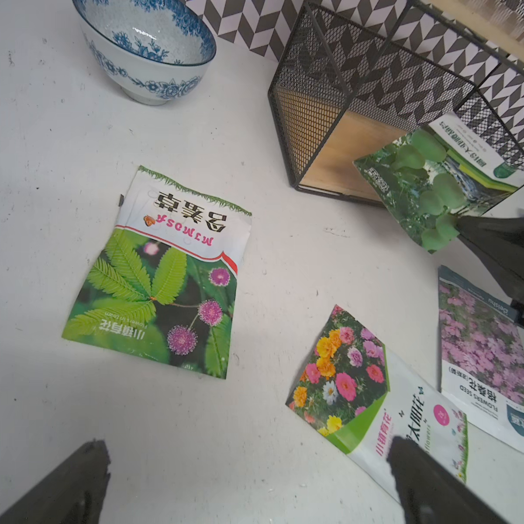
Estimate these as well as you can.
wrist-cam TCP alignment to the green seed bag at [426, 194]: Right by 199 millimeters, up by 22 millimeters.
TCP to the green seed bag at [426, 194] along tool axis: 232 millimeters.
